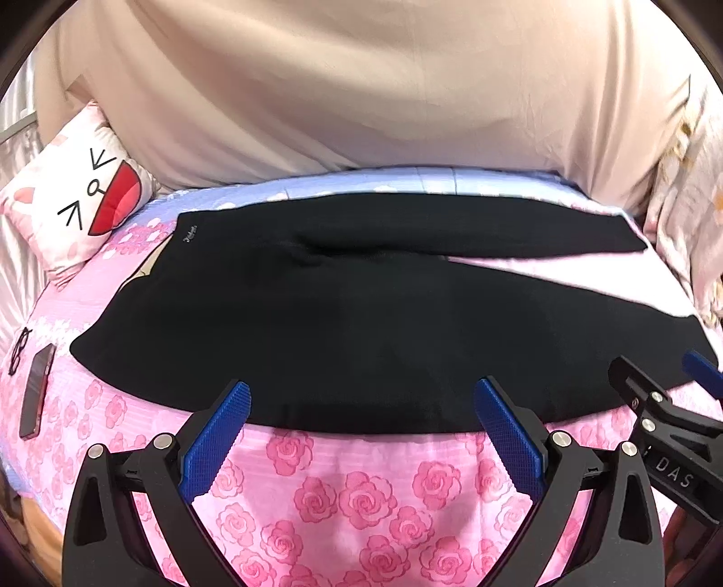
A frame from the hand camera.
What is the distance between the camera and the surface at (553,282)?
266 millimeters.
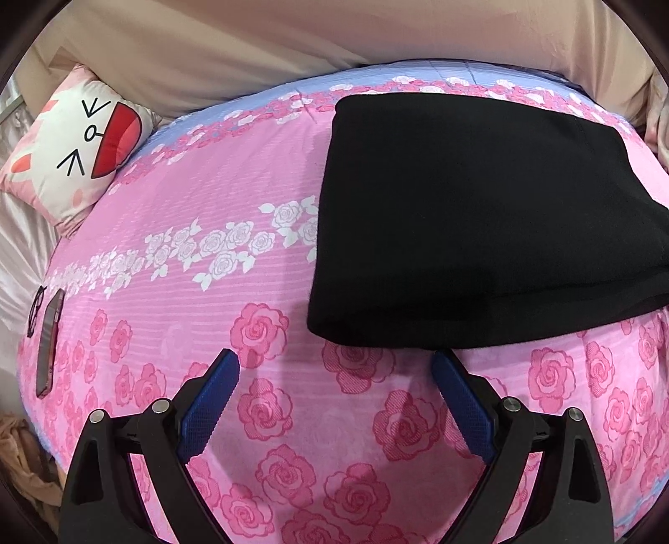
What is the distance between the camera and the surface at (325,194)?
126 millimeters.
